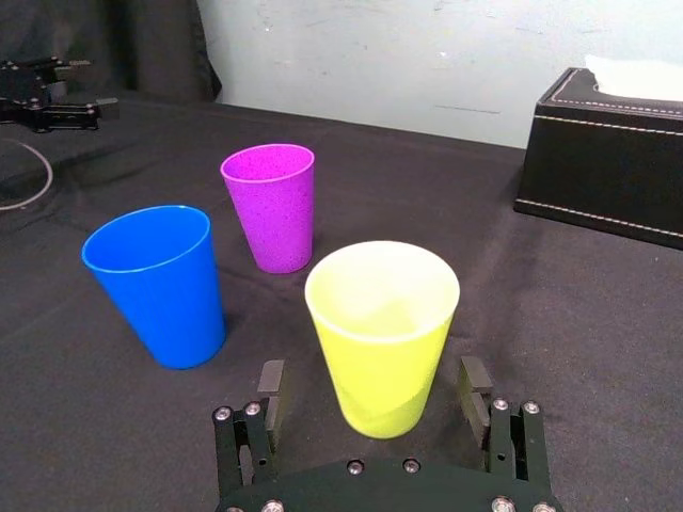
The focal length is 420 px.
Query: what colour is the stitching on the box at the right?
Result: It's white or off-white.
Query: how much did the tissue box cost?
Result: Can't tell, nothing in the photo shows its price.
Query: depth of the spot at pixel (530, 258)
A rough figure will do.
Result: 0.32 meters
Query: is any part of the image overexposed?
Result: Yes, the cup between the gripper jaws looks washed out around its rim and inside.
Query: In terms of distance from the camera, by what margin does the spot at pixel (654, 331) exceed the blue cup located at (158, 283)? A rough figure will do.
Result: 0.06 meters
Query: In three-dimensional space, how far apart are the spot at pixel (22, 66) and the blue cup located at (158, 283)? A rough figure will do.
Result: 0.36 meters
